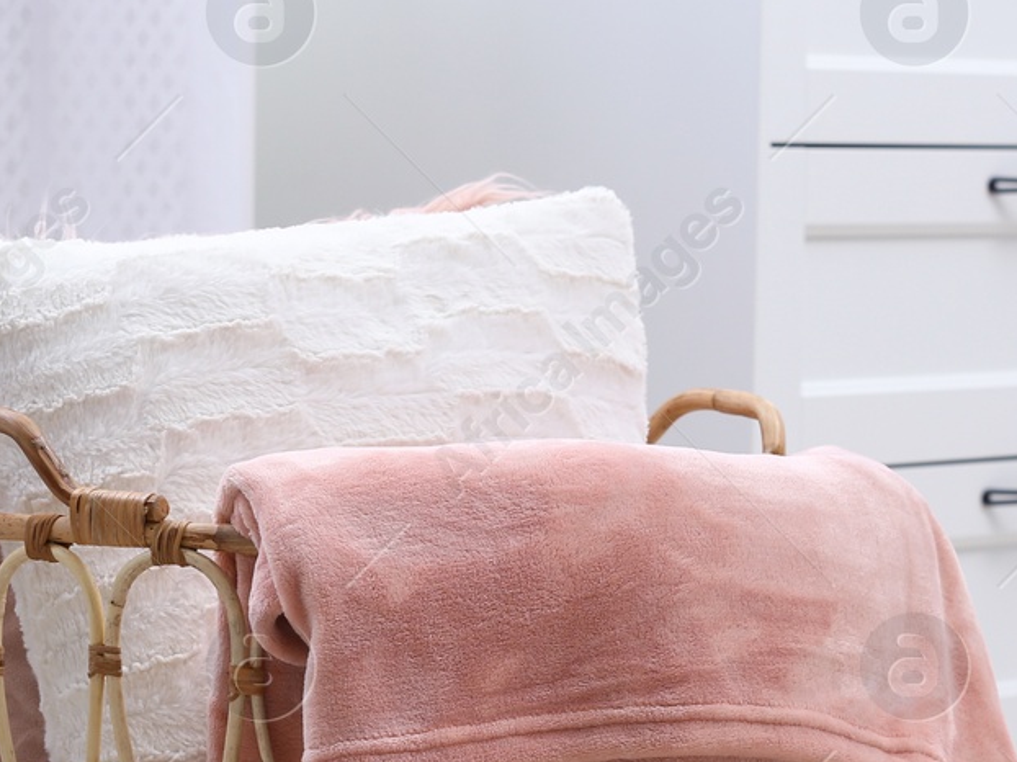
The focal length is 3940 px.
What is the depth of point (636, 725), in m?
2.132
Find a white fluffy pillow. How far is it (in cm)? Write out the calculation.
Location: (249, 393)
Edge pixels: (30, 645), (595, 188)
Apparent span = √((595 − 30)² + (645 − 188)²) = 727 px
Physical span ≈ 42.5 cm
Depth = focal length × physical span / apparent span = 3940 × 42.5 / 727 = 230.3 cm
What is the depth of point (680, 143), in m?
2.985
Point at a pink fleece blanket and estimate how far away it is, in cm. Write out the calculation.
Location: (635, 676)
Edge pixels: (249, 597), (1011, 754)
Apparent span = √((1011 − 249)² + (754 − 597)²) = 778 px
Physical span ≈ 42.4 cm
Depth = focal length × physical span / apparent span = 3940 × 42.4 / 778 = 214.7 cm
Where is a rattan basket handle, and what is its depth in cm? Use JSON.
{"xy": [4, 429], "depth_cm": 223.6}
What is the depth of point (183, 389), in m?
2.295
